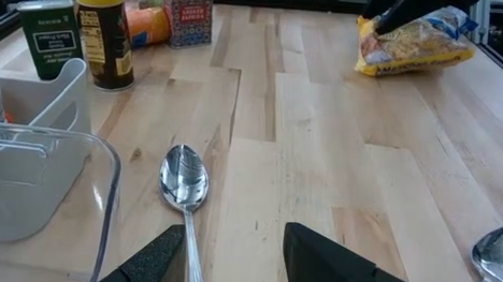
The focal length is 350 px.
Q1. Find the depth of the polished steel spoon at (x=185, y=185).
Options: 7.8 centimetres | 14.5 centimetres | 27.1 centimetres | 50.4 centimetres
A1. 27.1 centimetres

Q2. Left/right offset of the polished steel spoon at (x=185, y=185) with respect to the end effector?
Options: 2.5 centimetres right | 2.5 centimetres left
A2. 2.5 centimetres left

